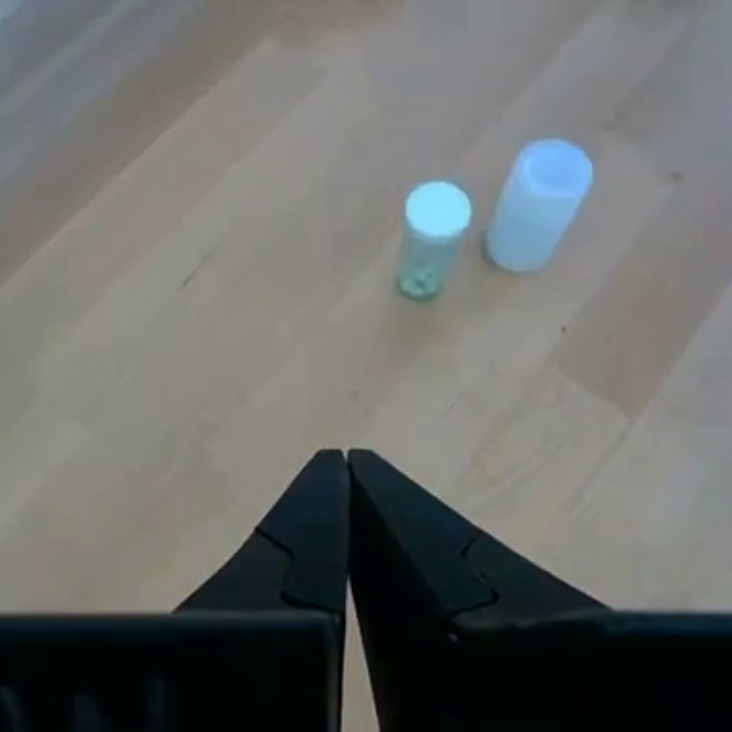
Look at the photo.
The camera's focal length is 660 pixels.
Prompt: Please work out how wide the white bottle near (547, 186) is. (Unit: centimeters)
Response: 3.2 centimeters

